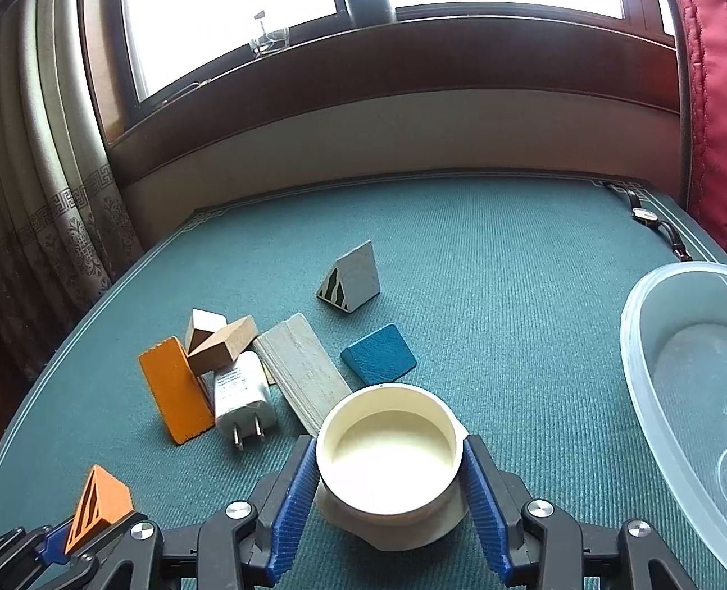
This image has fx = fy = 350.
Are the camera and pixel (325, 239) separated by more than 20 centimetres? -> yes
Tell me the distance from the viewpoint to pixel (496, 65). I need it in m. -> 0.369 metres
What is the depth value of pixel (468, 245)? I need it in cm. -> 28.0 centimetres
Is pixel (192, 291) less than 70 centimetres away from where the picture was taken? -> yes
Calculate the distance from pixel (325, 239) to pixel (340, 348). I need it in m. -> 0.165 metres
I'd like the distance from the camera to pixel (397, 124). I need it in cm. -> 45.6 centimetres
